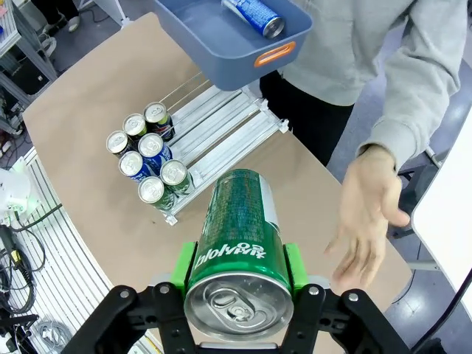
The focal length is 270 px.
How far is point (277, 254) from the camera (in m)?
0.117
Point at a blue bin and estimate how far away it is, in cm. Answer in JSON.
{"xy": [234, 62], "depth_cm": 35.8}
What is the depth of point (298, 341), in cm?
7.6
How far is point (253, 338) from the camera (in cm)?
10.8
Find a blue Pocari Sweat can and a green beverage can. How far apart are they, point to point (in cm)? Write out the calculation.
Blue Pocari Sweat can: pixel (156, 153), depth: about 50.7 cm
Green beverage can: pixel (153, 192), depth: about 48.9 cm
Offset across the image: about 7.6 cm
Depth offset = 50.7 - 48.9 = 1.8 cm
Total distance = sqrt(offset across the image^2 + depth offset^2) = sqrt(7.6^2 + 1.8^2) = 7.8 cm
